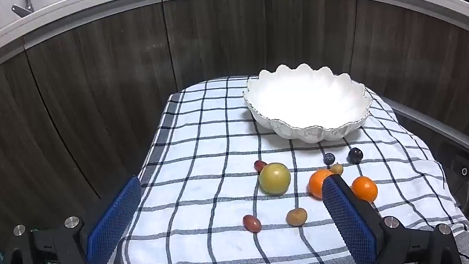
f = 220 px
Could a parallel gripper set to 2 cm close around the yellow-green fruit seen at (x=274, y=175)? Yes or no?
No.
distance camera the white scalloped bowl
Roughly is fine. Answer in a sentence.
That's 52 cm.
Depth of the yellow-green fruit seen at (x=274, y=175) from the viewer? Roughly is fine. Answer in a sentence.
It's 31 cm away.
